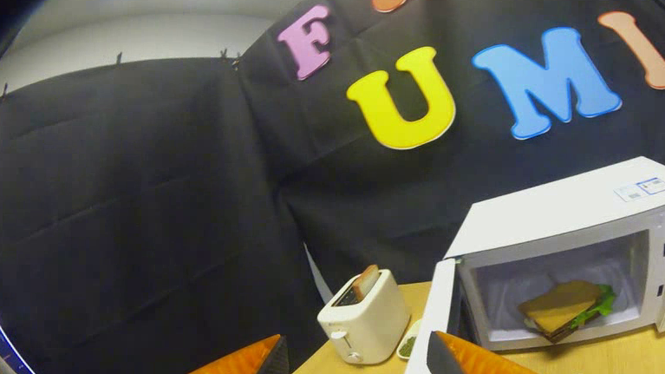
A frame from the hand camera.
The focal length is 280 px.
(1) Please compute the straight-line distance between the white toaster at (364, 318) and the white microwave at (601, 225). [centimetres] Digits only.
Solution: 42
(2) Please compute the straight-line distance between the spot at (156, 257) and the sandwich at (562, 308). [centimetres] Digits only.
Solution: 94
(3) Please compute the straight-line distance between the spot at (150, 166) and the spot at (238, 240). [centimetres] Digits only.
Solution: 41
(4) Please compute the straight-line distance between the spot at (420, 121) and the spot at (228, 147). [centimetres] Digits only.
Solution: 67
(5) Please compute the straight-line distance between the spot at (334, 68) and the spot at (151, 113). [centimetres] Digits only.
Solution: 65
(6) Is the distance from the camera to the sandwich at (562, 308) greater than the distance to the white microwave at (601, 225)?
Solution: Yes.
